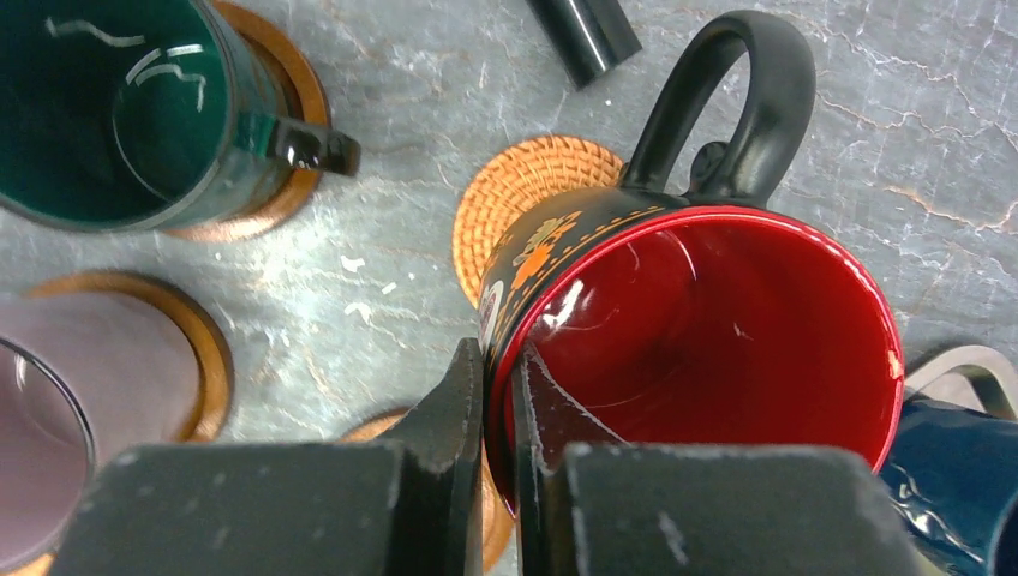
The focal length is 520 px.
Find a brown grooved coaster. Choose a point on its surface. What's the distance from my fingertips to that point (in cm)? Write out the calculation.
Where the fingertips would meet: at (502, 349), depth ≈ 14.9 cm
Brown grooved coaster: at (552, 165), depth ≈ 26.2 cm
Forward = object depth - fingertip depth = 26.2 - 14.9 = 11.3 cm
Right of the fingertips ≈ 2.5 cm
Down from the fingertips ≈ -8.0 cm
Total distance = sqrt(forward^2 + right^2 + down^2) = sqrt(11.3^2 + 2.5^2 + (-8.0)^2) = 14.1 cm
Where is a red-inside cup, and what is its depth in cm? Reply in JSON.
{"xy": [712, 333], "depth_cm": 18.0}
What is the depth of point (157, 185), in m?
0.229
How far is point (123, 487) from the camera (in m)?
0.033
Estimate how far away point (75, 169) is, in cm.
18.9
